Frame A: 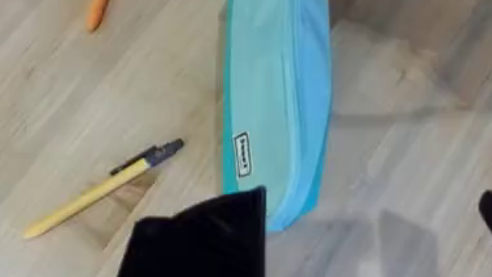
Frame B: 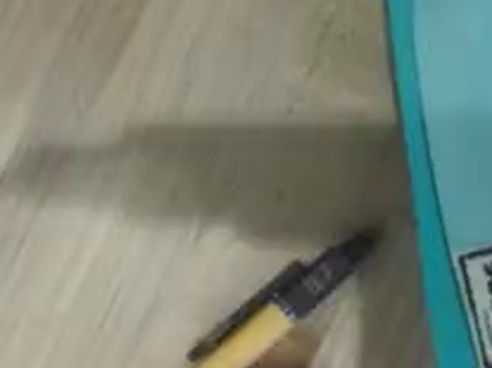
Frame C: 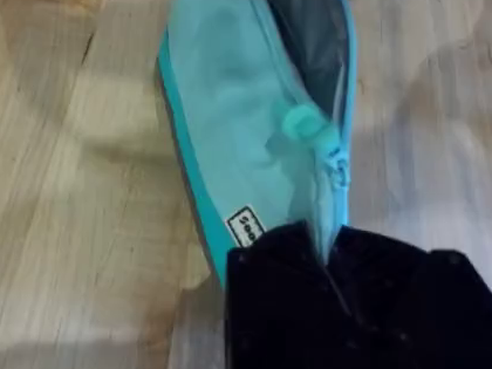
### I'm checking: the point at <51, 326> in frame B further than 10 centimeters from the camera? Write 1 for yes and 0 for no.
1

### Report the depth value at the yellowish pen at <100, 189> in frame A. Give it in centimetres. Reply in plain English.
Estimated at 39.0 centimeters.

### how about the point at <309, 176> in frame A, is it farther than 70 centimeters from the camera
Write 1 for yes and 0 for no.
0

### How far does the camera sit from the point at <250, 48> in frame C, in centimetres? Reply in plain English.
I'd estimate 21.4 centimeters.

